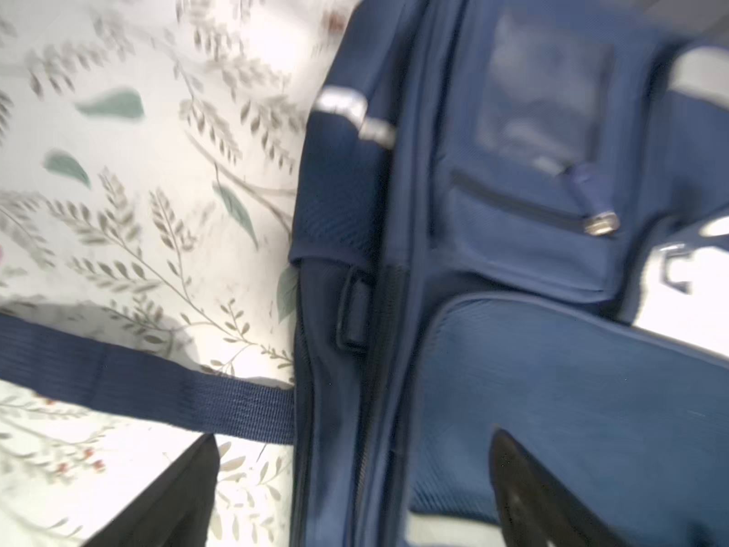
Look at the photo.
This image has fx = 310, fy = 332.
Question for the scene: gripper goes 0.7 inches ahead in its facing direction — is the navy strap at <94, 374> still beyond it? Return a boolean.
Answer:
true
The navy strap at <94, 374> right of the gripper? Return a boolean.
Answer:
false
